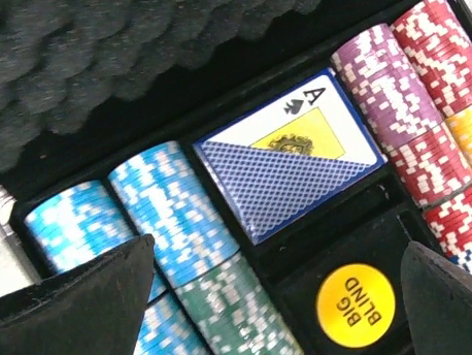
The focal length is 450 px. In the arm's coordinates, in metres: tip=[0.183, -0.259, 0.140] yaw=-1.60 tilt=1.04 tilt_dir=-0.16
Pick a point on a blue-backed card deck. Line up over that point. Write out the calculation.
Blue-backed card deck: pixel (292, 152)
Where the gripper would land: (243, 251)
Error right in the image ≈ 0.025 m
Error up in the image ≈ 0.056 m
Image right, in the arm's axes = (cos(yaw), sin(yaw)) = (cos(-1.60), sin(-1.60)) = (-0.029, -1.000)
Image up, in the arm's axes = (-sin(yaw), cos(yaw)) = (1.000, -0.029)
Move = error right * image right + error up * image up = 0.025 * (-0.029, -1.000) + 0.056 * (1.000, -0.029) = (0.055, -0.027) m
Goal = tip + move = (0.183, -0.259) + (0.055, -0.027) = (0.238, -0.286) m
Length of the move = sqrt(0.055^2 + (-0.027)^2) = 0.061 m
Already lined up (within 0.02 m)? 0.061 >= 0.02, so no
